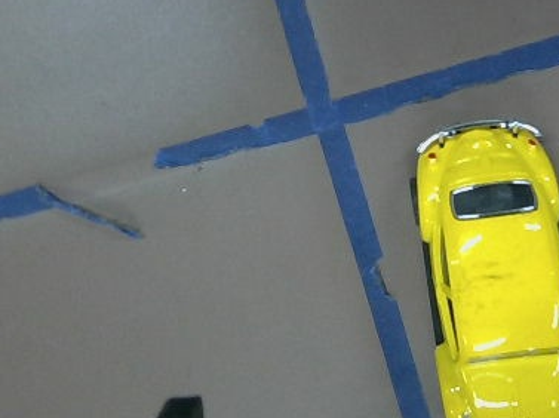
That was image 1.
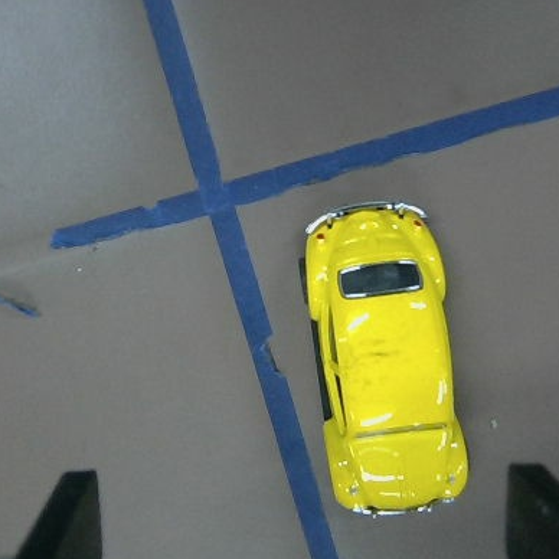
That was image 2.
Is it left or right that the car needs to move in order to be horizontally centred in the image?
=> Left
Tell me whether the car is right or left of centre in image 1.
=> Right
